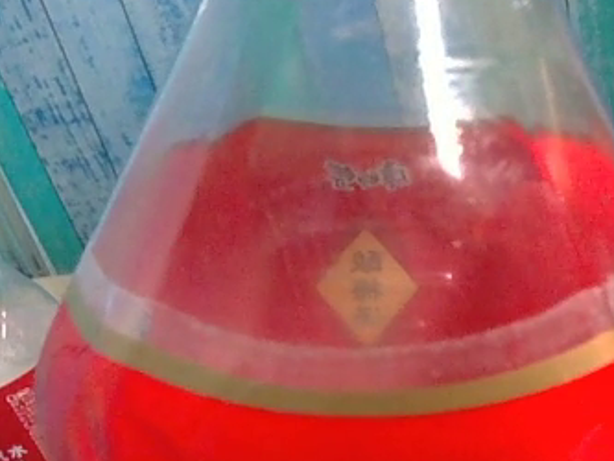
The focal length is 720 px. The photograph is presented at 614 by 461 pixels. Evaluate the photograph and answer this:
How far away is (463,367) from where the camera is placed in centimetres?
4.7

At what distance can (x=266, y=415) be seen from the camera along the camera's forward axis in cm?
4.8

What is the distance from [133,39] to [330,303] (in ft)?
2.380

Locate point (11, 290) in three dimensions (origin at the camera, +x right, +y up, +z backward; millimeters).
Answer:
(-129, -27, -330)

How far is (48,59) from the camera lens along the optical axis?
2.503 feet

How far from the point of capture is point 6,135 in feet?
2.686

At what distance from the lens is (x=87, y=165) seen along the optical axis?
0.815m

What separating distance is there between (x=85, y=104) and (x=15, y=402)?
512mm

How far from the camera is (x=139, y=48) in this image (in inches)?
28.85

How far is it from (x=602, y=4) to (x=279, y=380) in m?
0.655

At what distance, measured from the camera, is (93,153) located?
807 mm

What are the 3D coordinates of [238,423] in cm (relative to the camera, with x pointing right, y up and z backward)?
(-0.4, -1.3, -4.8)

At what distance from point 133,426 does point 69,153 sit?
2.647 feet

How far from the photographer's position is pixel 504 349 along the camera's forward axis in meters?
0.047

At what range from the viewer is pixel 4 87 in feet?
2.589

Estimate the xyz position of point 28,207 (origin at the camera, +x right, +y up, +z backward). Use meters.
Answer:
(-0.318, 0.026, -0.862)
